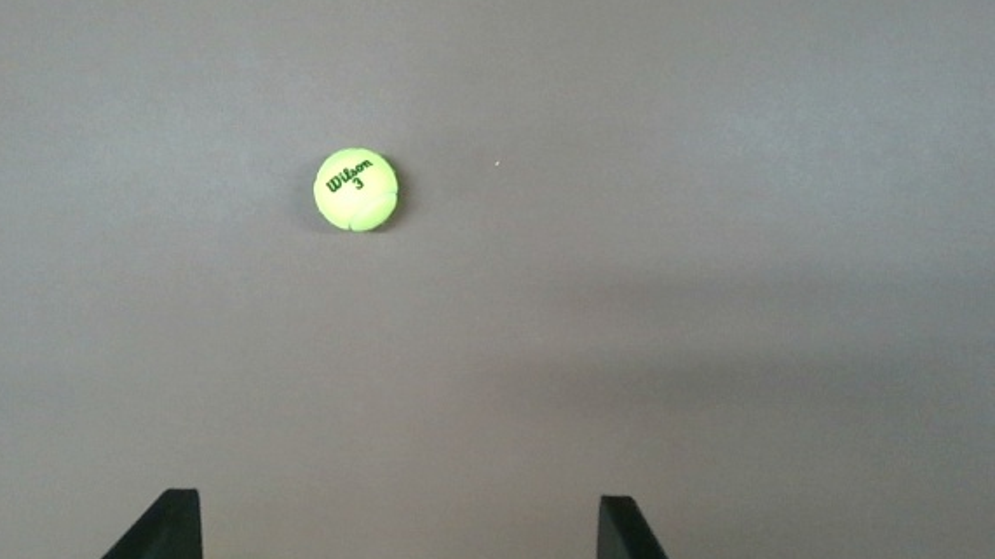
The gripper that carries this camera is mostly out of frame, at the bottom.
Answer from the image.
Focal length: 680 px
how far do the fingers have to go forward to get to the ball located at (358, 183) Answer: About 38.4 centimetres, forward only.
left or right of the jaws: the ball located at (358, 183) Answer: Left, as far as I can tell.
